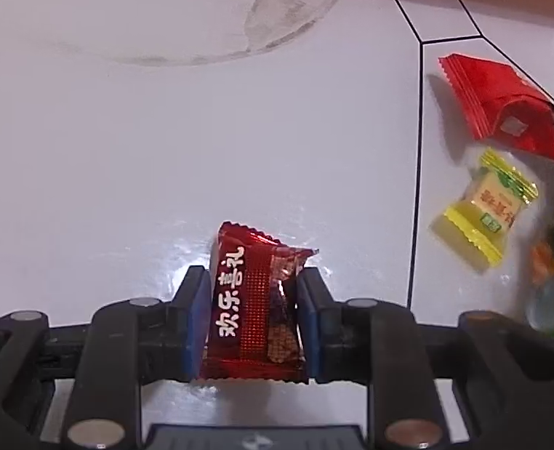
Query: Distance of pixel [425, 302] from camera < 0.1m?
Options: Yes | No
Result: No
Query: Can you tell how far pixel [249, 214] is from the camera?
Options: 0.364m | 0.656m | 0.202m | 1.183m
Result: 0.202m
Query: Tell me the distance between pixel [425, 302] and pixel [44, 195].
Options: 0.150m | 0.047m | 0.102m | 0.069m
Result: 0.150m
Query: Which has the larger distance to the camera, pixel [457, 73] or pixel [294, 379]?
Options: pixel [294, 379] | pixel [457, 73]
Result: pixel [457, 73]
